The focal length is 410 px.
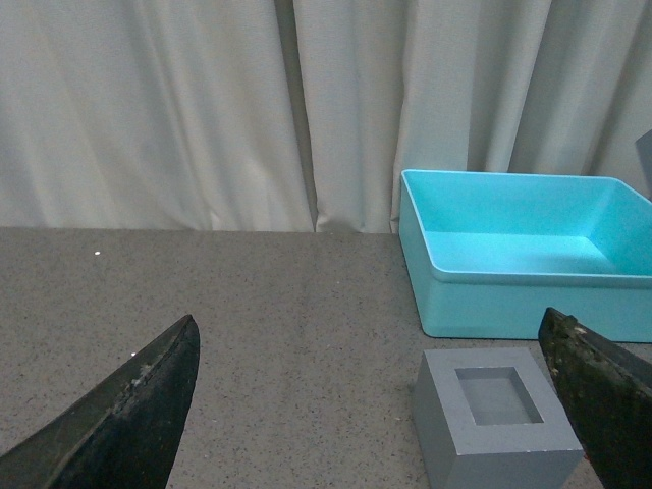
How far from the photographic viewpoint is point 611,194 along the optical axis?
604 mm

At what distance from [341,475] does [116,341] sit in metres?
0.28

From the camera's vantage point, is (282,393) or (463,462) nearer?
(463,462)

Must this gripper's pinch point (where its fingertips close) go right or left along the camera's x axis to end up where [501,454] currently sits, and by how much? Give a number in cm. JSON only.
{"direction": "right", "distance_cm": 10.8}

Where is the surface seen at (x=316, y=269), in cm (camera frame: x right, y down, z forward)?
(-1.2, 2.6, 56.6)

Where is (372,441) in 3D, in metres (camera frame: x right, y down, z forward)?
(0.042, 0.168, 0.357)

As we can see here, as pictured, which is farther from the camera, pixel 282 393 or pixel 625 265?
pixel 625 265

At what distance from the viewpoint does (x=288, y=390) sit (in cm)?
39.9

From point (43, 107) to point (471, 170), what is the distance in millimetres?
607

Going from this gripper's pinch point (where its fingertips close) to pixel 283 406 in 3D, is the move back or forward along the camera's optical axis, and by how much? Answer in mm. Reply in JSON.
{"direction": "forward", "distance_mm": 282}

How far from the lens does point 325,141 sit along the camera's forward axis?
0.53m

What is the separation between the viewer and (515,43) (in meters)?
0.50

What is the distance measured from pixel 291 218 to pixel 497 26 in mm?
374

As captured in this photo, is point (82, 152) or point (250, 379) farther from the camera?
point (82, 152)

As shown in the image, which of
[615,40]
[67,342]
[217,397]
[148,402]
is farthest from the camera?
[615,40]

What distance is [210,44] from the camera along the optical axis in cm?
50.4

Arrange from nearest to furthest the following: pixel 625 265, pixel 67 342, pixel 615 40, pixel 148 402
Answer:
pixel 148 402, pixel 67 342, pixel 615 40, pixel 625 265

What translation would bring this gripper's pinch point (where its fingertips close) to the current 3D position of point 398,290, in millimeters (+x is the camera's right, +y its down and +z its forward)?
(85, 34, 427)

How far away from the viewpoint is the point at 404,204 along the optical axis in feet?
1.87

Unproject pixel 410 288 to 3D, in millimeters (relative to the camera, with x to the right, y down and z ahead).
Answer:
(111, 50, 533)

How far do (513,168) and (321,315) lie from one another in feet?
1.25

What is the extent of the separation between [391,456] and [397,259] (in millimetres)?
296

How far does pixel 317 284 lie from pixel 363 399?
0.18m

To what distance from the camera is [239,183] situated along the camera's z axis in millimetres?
612

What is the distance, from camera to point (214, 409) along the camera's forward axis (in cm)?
38.0

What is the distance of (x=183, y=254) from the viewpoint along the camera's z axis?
590mm

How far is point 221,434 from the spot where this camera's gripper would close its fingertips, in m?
0.31
